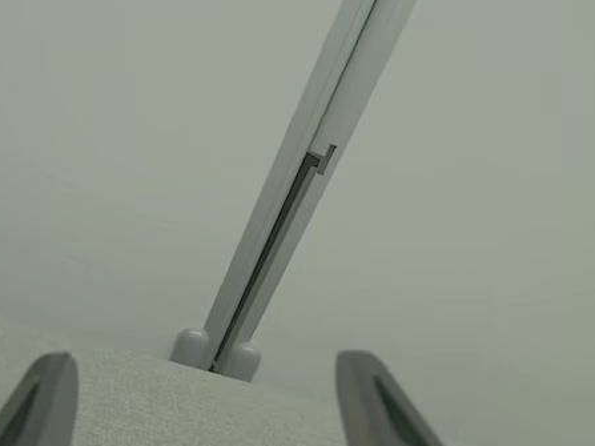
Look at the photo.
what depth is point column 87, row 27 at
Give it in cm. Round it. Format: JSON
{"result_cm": 66}
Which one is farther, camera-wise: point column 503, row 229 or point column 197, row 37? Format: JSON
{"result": "point column 503, row 229"}
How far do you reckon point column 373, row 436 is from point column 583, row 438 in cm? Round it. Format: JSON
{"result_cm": 102}
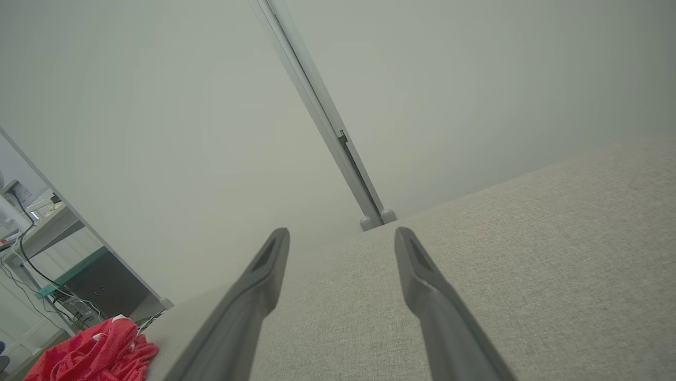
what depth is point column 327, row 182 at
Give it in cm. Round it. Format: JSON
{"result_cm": 78}
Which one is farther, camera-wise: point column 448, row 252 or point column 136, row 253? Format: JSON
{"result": "point column 136, row 253"}
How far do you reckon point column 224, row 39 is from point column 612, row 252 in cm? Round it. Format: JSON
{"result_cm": 81}
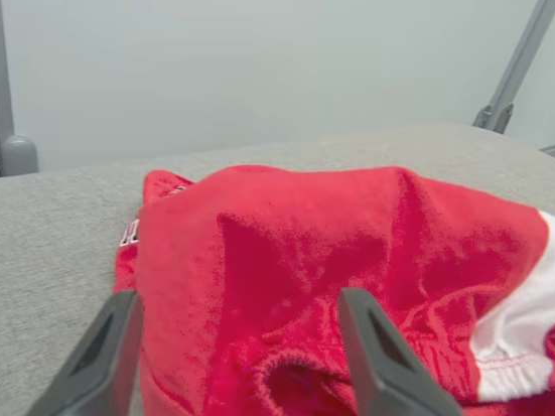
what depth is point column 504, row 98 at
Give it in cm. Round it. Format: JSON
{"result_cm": 115}
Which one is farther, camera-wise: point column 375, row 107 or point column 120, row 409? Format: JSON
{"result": "point column 375, row 107"}
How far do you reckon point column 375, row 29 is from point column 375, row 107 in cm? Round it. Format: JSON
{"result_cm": 15}
